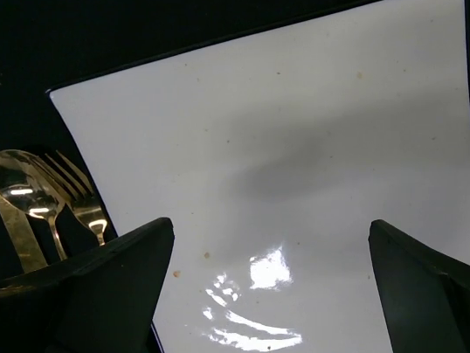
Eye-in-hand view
Q1. Does reaching the gold spoon mean moving the hand left or right?
a: left
b: right
A1. a

